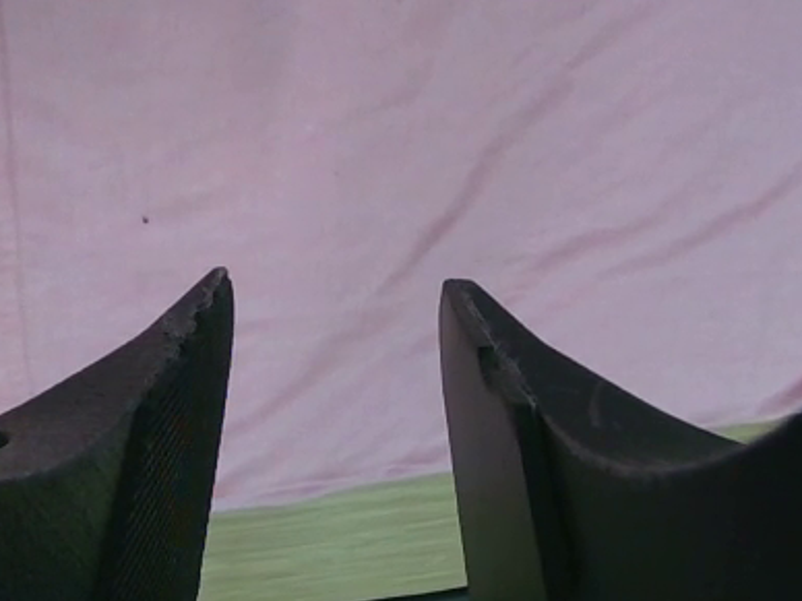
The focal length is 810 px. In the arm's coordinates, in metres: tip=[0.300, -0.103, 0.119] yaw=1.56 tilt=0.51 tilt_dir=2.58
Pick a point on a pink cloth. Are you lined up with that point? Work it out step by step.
Pink cloth: pixel (598, 3)
Spot straight below the gripper: (242, 98)
Gap right in the image ≈ 0.115 m
Gap up in the image ≈ 0.022 m
Image right, in the arm's axes = (cos(yaw), sin(yaw)) = (cos(1.56), sin(1.56)) = (0.011, 1.000)
Image up, in the arm's axes = (-sin(yaw), cos(yaw)) = (-1.000, 0.011)
Move = gap right × image right + gap up × image up = 0.115 × (0.011, 1.000) + 0.022 × (-1.000, 0.011) = (-0.021, 0.115) m
Target = tip + move = (0.300, -0.103) + (-0.021, 0.115) = (0.279, 0.012) m
Distance to move = √((-0.021)² + 0.115²) = 0.117 m
Lined up (within 0.02 m)? 0.117 ≥ 0.02, so no
